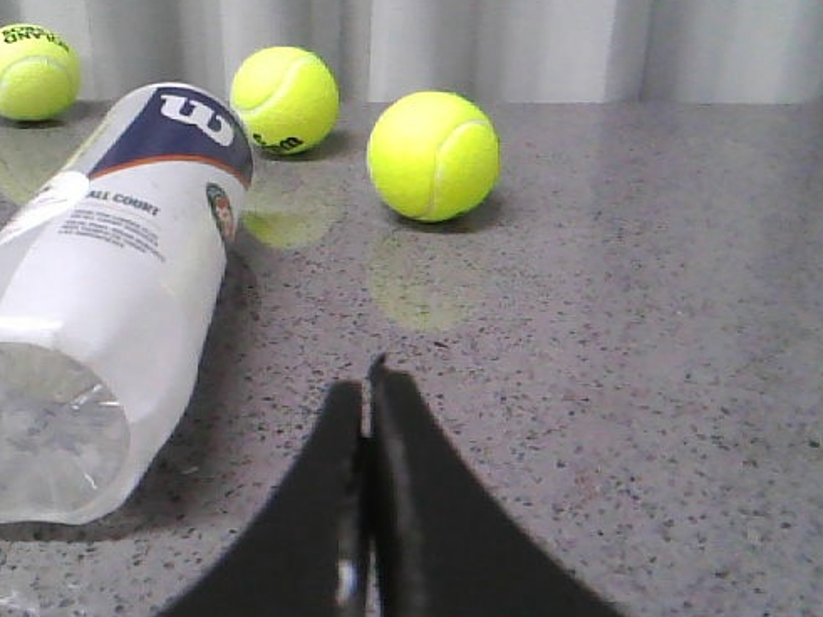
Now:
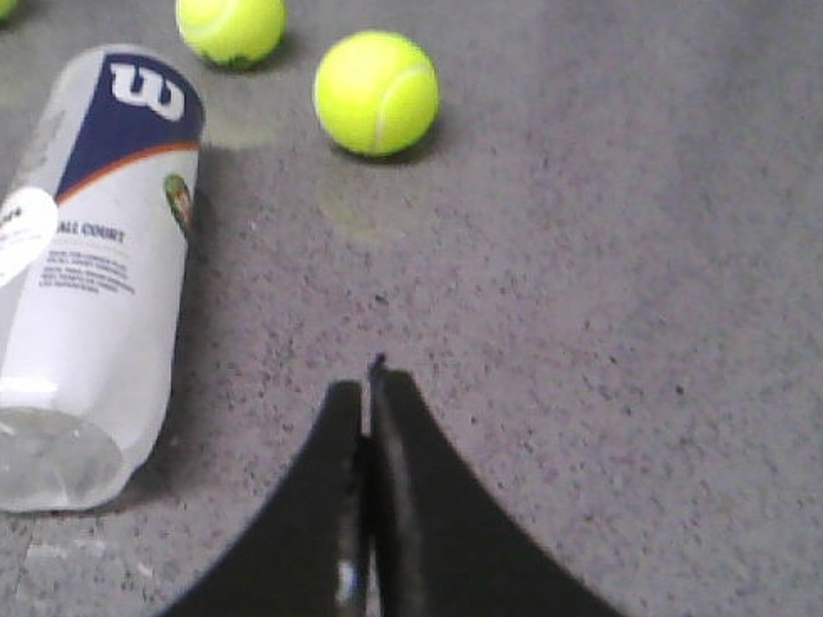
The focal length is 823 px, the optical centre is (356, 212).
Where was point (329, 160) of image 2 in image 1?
[382, 227]
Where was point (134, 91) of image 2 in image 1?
[184, 113]
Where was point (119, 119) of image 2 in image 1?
[165, 129]
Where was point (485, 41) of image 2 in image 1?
[543, 143]
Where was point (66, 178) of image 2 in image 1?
[102, 162]
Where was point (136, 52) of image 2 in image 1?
[189, 88]
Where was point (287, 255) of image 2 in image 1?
[334, 302]
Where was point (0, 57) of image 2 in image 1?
[50, 143]
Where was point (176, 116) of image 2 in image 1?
[224, 143]
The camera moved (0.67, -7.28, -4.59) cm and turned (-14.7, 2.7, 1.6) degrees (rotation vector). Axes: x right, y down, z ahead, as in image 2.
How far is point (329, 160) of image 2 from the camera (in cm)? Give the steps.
Same point in image 1: (382, 227)
Lens distortion: small
Without the rotation = (382, 227) rotated by (14.7, -2.7, -1.6) degrees = (341, 12)
Shift in y = 12 - 160 = -148 px
Pixels from centre = 12 - 212 = -200 px
Depth = (focal length * move down - pixels from centre * move ahead) / shift = (823 * (-7.28) - (-200) * (-4.59)) / (-148) = (-5991.44 - 918) / (-148) = -6909.44 / (-148) = 46.7 cm
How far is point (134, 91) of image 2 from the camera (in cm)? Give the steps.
Same point in image 1: (184, 113)
Lens distortion: small
Without the rotation = (184, 113) rotated by (14.7, -2.7, -1.6) degrees = (124, -110)
Shift in y = -110 - 91 = -201 px
Pixels from centre = -110 - 212 = -322 px
Depth = (focal length * move down - pixels from centre * move ahead) / shift = (823 * (-7.28) - (-322) * (-4.59)) / (-201) = (-5991.44 - 1477.98) / (-201) = -7469.42 / (-201) = 37.2 cm
